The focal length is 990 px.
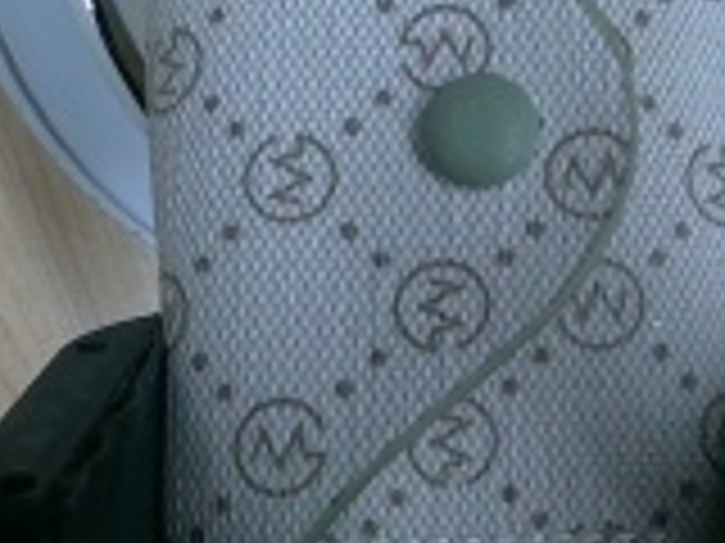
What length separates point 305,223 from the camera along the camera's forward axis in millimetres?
82

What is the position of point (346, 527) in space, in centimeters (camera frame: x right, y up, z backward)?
(-0.1, -2.1, -8.0)

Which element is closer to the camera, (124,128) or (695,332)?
(695,332)

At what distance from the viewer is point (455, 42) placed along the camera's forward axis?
8.3 cm

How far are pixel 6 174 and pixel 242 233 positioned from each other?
0.123 meters

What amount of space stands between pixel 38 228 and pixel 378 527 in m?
0.134

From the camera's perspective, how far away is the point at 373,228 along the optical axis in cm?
8.2

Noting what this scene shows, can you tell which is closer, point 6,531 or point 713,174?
point 6,531

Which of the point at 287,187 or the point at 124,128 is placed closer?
the point at 287,187

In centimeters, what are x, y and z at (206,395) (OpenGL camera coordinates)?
(-1.3, -1.0, -8.2)

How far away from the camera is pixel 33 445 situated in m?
0.070

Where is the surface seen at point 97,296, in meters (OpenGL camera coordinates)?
(-0.054, -0.005, -0.201)

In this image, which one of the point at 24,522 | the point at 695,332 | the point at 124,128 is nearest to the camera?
the point at 24,522

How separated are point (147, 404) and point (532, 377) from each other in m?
0.032

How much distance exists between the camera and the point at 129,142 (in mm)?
184

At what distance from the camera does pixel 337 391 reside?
81 millimetres

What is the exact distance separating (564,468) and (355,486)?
1.8 centimetres

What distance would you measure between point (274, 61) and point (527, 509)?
4.3 cm

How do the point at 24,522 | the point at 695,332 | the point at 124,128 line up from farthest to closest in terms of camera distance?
the point at 124,128 > the point at 695,332 > the point at 24,522

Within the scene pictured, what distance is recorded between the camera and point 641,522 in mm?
82

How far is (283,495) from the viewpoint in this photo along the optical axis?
0.080 metres

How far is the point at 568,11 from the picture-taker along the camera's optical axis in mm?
83
